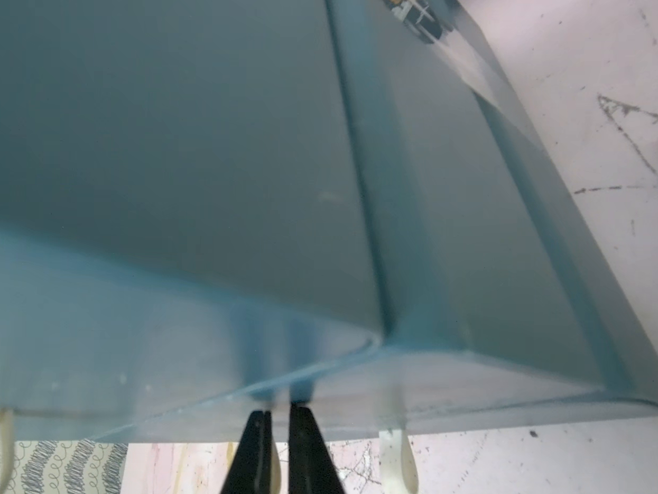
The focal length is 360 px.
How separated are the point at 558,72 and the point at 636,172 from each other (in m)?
0.07

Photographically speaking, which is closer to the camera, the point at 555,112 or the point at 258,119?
the point at 258,119

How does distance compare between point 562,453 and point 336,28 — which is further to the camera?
point 562,453

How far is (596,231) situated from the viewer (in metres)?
0.17

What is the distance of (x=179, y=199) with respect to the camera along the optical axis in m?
0.04

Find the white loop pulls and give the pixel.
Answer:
(398, 465)

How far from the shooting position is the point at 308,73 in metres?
0.06

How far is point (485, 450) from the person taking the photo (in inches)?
7.23

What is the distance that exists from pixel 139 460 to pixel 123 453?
0.11 meters

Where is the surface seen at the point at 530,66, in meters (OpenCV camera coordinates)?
(0.111, -0.095, 0.215)

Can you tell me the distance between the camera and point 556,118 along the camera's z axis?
0.20 m

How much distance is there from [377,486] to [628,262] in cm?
16.2

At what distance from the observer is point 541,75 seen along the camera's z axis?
0.686 ft

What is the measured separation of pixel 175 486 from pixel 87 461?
0.26 metres

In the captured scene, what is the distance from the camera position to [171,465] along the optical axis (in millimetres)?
416

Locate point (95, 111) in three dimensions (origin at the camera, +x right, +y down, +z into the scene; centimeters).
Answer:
(-2.6, -1.4, 3.5)

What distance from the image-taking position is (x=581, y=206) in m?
0.18
